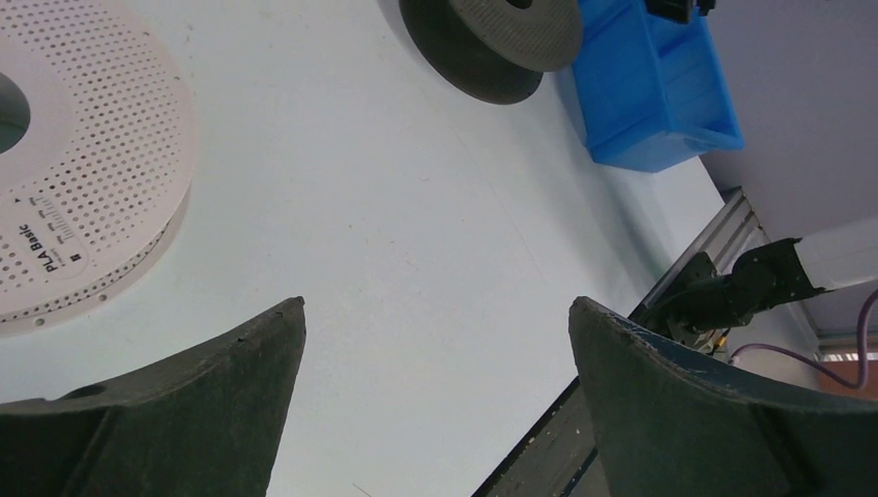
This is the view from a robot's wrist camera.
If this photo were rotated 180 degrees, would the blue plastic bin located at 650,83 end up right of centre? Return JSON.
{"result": "no"}
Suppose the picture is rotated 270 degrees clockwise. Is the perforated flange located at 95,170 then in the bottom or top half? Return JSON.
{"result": "bottom"}
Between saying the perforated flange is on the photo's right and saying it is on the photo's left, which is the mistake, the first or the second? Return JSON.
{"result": "the first"}
